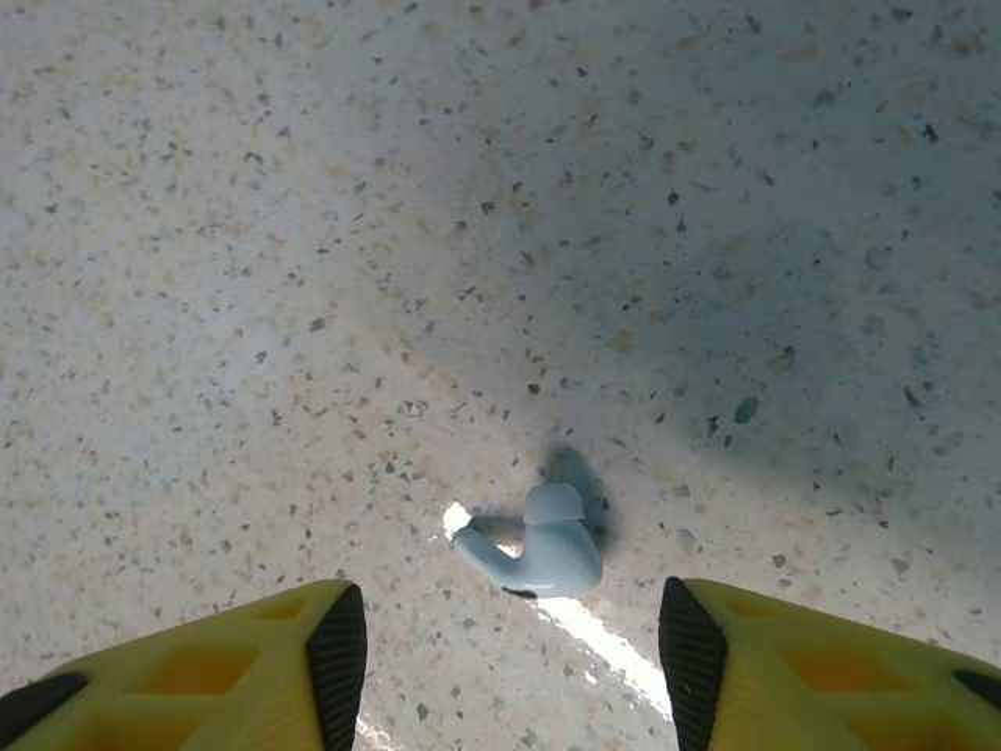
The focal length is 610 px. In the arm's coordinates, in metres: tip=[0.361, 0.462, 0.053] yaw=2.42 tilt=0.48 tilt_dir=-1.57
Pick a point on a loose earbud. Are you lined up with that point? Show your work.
Loose earbud: pixel (545, 548)
Where the gripper would land: (562, 538)
Gap right in the picture ≈ -0.003 m
Gap up in the picture ≈ -0.003 m
Picture right, in the arm's axes = (cos(yaw), sin(yaw)) = (cos(2.42), sin(2.42)) = (-0.751, 0.661)
Picture up, in the arm's axes = (-sin(yaw), cos(yaw)) = (-0.661, -0.751)
Move = gap right × picture right + gap up × picture up = -0.003 × (-0.751, 0.661) + (-0.003) × (-0.661, -0.751) = (0.004, 0.000) m
New position = tip + move = (0.361, 0.462) + (0.004, 0.000) = (0.365, 0.462) m
Length of the move = √(0.004² + 0.000²) = 0.004 m
Lined up (within 0.02 m)? 0.004 < 0.02, so yes
